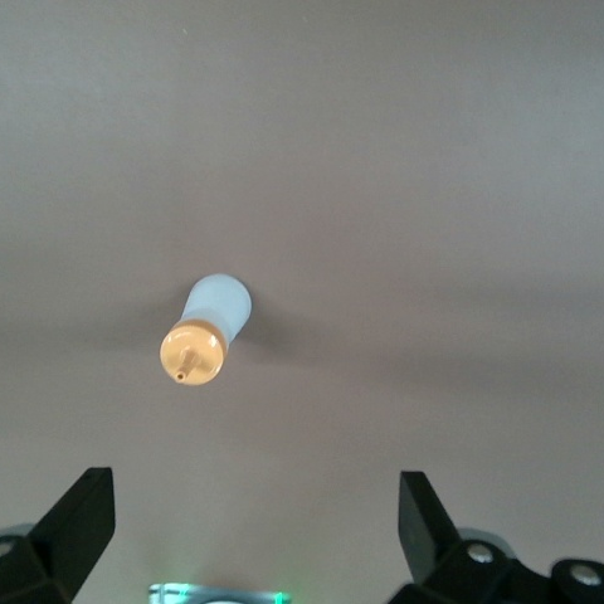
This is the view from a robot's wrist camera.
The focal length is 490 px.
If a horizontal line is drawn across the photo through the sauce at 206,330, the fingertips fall below it.
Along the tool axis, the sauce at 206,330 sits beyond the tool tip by 247 millimeters.
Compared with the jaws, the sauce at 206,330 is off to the left.
